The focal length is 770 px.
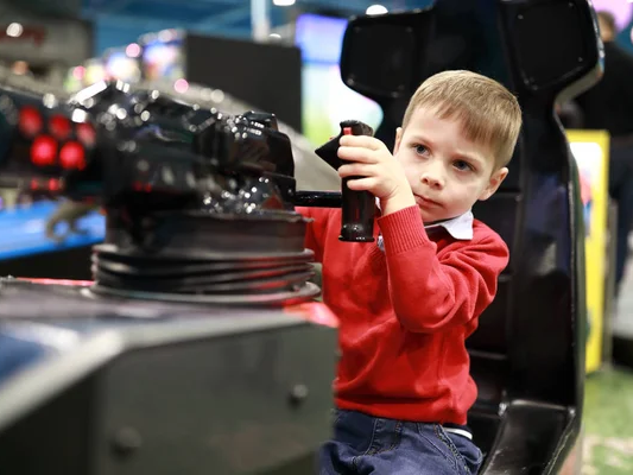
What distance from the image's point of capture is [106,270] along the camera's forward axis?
62cm

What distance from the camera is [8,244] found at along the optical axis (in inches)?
95.3

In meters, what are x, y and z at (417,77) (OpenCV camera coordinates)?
(0.16, -0.26, 1.24)

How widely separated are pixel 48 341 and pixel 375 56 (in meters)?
0.94

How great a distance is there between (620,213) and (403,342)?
323 centimetres

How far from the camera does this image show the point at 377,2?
12709 millimetres

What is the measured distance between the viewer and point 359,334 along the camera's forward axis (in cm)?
94

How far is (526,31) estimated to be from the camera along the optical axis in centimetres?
119

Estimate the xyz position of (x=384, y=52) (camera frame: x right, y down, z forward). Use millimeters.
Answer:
(111, -304, 1270)

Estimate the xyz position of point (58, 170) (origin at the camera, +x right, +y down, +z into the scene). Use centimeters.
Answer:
(-18, -5, 54)

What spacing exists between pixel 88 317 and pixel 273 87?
4219 millimetres

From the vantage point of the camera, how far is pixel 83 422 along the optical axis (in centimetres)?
42

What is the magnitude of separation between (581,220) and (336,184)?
436 mm

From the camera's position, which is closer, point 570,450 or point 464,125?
point 464,125

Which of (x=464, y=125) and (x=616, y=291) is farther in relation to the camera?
(x=616, y=291)

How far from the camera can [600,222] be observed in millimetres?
2789

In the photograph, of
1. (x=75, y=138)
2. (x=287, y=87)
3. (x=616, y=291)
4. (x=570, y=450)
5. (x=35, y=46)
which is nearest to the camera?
(x=75, y=138)

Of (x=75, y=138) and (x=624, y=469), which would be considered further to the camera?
(x=624, y=469)

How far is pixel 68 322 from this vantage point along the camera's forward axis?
1.61 ft

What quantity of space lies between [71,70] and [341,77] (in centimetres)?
750

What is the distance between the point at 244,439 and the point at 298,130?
4307mm

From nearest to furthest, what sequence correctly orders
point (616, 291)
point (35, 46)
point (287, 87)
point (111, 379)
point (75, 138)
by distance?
point (111, 379) < point (75, 138) < point (616, 291) < point (287, 87) < point (35, 46)

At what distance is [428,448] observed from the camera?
35.2 inches
